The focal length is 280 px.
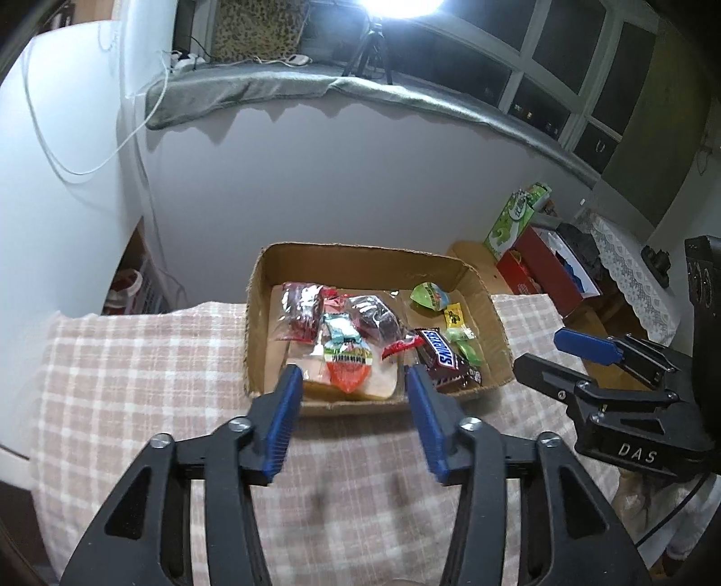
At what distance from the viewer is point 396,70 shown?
0.976m

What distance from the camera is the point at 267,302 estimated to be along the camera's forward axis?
0.295m

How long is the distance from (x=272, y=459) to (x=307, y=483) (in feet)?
0.574

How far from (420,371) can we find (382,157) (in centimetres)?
62.2

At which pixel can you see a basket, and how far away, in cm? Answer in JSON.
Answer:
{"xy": [131, 288], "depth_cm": 52.3}

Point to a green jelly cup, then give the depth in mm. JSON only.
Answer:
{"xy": [431, 295], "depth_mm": 327}

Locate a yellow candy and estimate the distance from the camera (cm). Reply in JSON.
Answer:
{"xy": [454, 315], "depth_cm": 33.2}

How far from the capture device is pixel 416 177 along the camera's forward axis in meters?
0.667

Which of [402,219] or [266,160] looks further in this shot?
[402,219]

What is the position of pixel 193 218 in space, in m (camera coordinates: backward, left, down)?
(-0.605, 0.416, -0.208)

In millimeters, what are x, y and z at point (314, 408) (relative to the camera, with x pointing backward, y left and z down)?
(-197, 30, 82)

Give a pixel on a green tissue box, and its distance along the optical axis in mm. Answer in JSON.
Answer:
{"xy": [516, 221], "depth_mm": 780}

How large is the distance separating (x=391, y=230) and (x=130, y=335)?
2.342ft

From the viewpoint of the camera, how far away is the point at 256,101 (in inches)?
16.84

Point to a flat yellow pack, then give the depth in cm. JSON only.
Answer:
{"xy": [379, 383], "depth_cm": 23.7}

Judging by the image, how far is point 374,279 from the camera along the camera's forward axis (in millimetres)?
336

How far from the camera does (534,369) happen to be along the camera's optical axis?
128 millimetres

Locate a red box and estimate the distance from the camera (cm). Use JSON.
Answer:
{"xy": [545, 270], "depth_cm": 69.7}

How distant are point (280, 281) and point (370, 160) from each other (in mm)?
443

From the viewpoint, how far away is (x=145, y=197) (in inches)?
19.89

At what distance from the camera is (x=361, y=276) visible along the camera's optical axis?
33.1cm

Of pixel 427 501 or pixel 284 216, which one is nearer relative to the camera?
pixel 427 501

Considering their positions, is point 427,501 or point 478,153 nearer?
point 427,501
